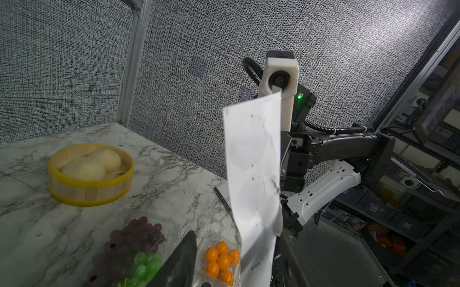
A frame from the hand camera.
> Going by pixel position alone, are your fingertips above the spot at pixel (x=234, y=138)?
no
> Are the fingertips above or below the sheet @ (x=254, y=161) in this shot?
below
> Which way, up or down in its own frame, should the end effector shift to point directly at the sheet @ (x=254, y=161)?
up
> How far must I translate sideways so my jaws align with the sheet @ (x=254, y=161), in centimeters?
1.0 cm right
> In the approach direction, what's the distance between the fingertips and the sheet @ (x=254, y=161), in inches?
0.4 in
